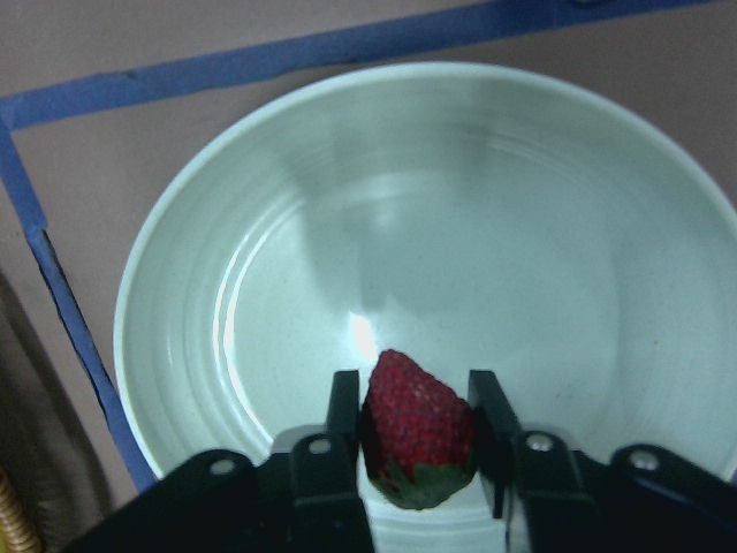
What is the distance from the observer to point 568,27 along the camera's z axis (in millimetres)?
148

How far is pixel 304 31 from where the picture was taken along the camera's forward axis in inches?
6.00

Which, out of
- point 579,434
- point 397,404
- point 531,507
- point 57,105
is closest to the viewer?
point 531,507

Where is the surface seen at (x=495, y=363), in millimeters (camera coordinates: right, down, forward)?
(41, 31, 188)

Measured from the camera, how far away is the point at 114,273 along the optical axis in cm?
18.9

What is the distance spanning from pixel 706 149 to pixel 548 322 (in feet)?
0.23

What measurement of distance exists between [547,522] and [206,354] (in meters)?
0.14

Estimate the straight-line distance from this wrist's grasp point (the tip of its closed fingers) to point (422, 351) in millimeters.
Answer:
31

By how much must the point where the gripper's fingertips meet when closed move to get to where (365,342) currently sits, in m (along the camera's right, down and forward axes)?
(-0.016, -0.015, 0.028)

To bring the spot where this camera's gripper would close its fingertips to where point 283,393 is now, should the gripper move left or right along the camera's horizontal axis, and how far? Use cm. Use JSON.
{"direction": "left", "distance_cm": 4.6}

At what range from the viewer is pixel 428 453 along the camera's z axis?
0.427 feet

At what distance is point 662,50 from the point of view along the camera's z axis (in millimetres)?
149

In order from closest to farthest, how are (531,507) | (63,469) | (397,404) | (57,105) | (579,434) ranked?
(531,507) < (397,404) < (57,105) < (579,434) < (63,469)

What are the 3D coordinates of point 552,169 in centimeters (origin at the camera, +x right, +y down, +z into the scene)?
(5.0, -3.0, 15.3)

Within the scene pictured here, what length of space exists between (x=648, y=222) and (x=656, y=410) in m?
0.07

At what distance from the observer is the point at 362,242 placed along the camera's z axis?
0.564 feet

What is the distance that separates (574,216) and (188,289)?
12.3 cm

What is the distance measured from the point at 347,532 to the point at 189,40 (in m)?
0.14

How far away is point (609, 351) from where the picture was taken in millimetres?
182

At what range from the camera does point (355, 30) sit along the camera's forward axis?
15.2cm

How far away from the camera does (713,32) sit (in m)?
0.15

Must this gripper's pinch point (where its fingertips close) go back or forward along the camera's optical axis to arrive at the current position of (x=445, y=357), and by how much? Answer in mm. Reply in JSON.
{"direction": "forward", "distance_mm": 29}

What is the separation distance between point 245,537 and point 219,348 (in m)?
0.09

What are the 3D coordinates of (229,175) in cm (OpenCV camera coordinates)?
(-4.3, -2.8, 15.5)

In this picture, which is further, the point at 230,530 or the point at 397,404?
the point at 397,404

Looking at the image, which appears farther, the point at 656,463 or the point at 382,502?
the point at 382,502

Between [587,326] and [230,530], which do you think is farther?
[587,326]
